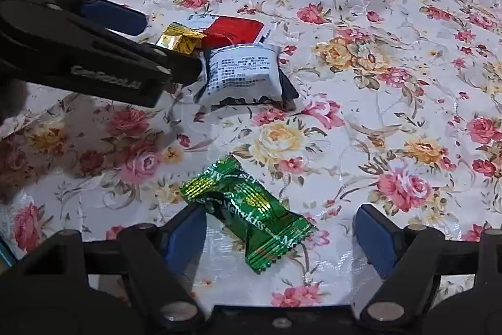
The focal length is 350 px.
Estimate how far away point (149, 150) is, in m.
0.187
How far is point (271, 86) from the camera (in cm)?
20.1
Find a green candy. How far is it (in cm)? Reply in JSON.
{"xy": [249, 211], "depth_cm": 14.9}
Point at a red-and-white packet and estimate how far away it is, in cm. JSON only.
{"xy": [235, 29], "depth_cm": 25.3}
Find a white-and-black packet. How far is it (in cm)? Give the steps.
Pixel: (242, 74)
Opposite edges: (238, 44), (246, 105)
Size in the image = √((246 − 238)² + (105 − 44)²) = 62 px
Physical size ≈ 3.8 cm
Distance = focal length × physical size / size in the image = 350 × 3.8 / 62 = 21.5 cm
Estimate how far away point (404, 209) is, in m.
0.170
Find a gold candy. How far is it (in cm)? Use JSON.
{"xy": [178, 39], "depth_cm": 22.7}
